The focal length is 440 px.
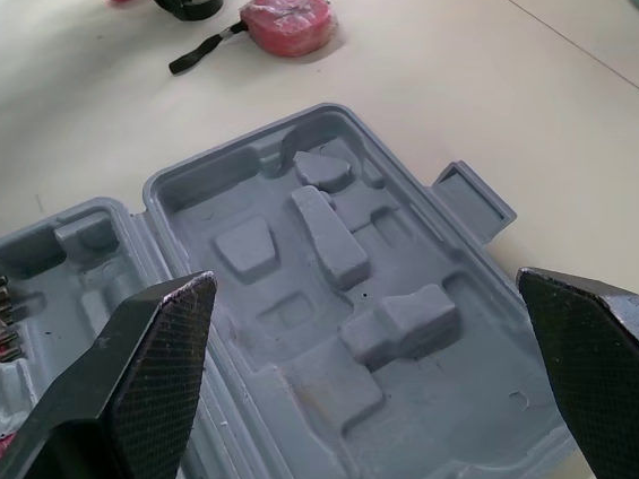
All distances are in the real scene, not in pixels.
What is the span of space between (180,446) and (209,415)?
90mm

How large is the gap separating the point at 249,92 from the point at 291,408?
203 mm

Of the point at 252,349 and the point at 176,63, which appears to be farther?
the point at 176,63

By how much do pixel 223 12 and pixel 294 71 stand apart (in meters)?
0.09

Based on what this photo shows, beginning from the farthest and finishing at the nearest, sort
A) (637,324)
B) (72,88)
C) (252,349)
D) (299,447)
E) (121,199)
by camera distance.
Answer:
(72,88)
(121,199)
(252,349)
(299,447)
(637,324)

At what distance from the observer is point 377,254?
209mm

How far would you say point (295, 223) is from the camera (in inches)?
8.76

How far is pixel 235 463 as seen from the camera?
152 millimetres

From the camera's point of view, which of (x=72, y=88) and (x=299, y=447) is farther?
(x=72, y=88)

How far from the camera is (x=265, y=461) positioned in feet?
0.50

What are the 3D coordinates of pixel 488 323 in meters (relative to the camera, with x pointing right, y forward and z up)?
(0.073, 0.188, -0.037)

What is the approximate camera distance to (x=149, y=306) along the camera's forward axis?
2.85 inches

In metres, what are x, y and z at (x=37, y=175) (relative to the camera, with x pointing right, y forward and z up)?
(-0.161, 0.255, 0.037)

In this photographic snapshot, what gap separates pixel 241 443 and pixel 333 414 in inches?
1.44

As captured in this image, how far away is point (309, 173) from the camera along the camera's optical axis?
0.23 m

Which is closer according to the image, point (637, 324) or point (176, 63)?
point (637, 324)

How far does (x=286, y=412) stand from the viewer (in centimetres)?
16.7

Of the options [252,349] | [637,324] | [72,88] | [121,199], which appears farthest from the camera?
[72,88]

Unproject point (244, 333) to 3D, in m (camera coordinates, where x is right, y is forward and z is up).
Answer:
(-0.032, 0.192, -0.041)

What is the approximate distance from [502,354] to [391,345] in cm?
4.7

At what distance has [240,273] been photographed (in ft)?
0.68

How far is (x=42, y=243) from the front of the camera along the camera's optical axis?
209mm

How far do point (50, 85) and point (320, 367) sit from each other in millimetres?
267
